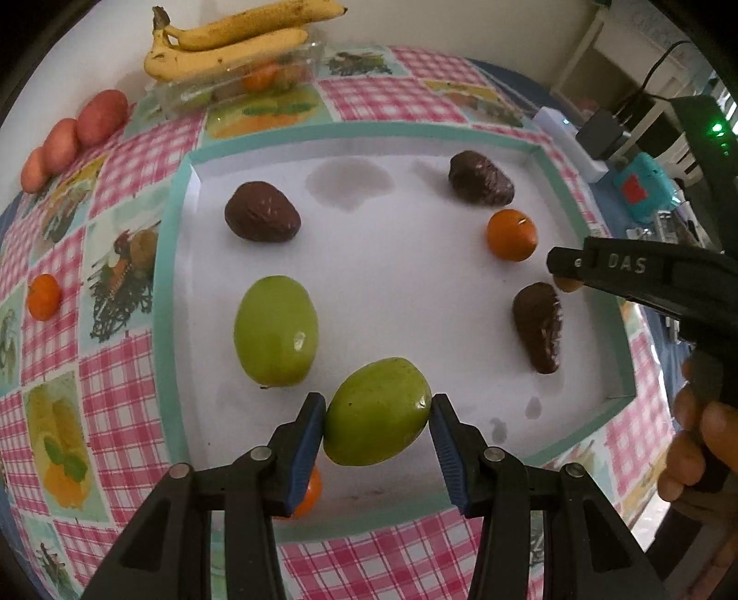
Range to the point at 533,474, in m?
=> 0.066m
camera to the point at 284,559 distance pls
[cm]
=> 11.3cm
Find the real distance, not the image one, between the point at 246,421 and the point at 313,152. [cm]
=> 17.8cm
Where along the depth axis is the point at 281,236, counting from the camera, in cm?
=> 14.3cm
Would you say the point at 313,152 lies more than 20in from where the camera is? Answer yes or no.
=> no
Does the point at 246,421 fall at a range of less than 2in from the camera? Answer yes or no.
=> no
